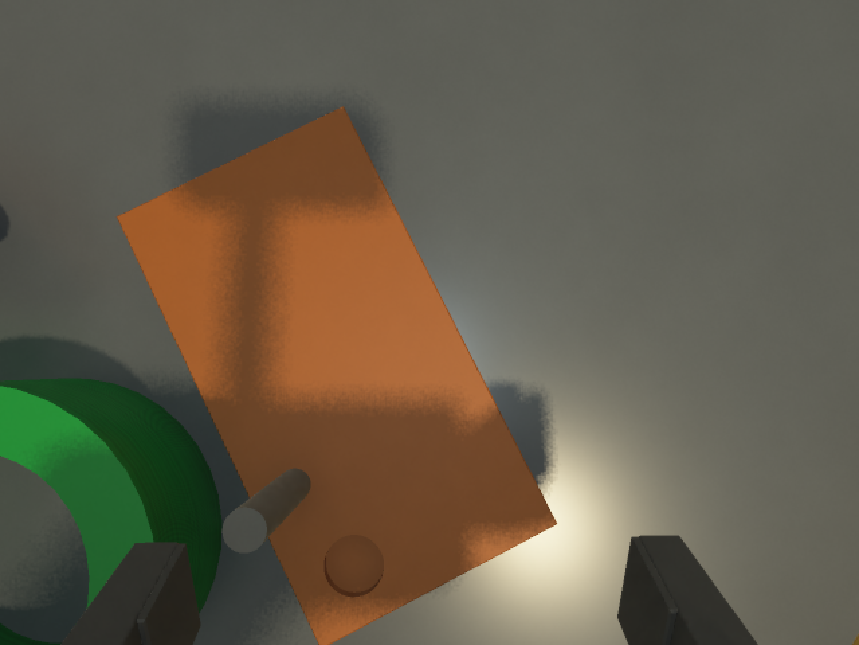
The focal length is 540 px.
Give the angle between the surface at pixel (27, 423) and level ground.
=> 0 degrees
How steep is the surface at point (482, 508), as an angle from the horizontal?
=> 0 degrees
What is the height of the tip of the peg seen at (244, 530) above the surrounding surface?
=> 5.1cm
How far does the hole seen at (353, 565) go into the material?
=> 0.4cm
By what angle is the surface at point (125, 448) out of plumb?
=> 0 degrees
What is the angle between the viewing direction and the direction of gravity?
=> 4 degrees
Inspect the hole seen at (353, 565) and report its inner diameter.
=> 2.0cm
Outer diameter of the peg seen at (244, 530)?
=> 1.1cm
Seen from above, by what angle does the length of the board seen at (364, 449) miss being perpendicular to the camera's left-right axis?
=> 30 degrees
